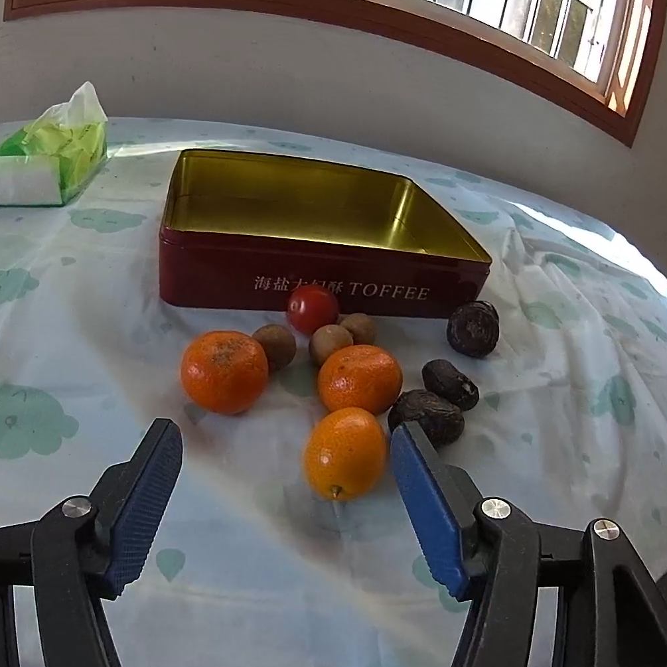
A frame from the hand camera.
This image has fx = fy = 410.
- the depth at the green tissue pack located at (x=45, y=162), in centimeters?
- 30.3 centimeters.
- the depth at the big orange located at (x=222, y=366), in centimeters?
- 17.8 centimeters.
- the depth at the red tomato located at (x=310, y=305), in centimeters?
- 23.8 centimeters.
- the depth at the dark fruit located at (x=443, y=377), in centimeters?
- 20.8 centimeters.
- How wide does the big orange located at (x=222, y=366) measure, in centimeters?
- 4.1 centimeters.
